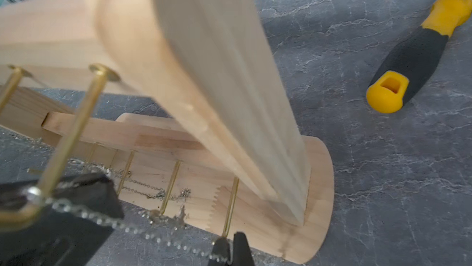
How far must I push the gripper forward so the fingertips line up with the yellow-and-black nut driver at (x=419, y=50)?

12.1 cm in the pointing direction.

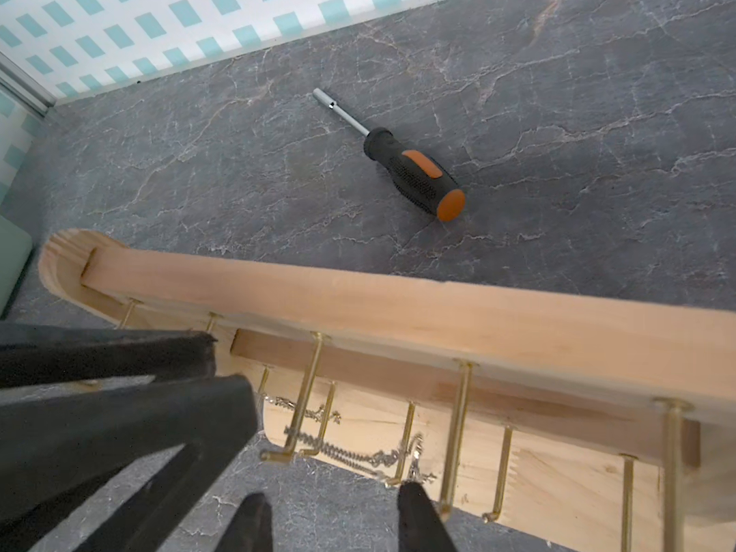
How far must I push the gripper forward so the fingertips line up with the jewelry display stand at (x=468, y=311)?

3.0 cm in the pointing direction.

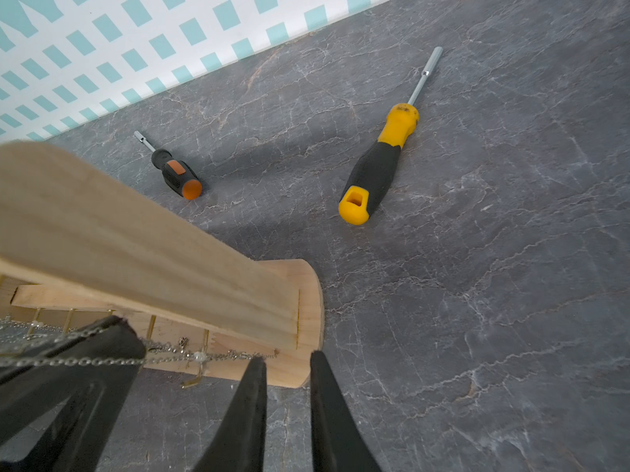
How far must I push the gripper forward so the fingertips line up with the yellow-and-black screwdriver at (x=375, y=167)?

15.3 cm in the pointing direction.

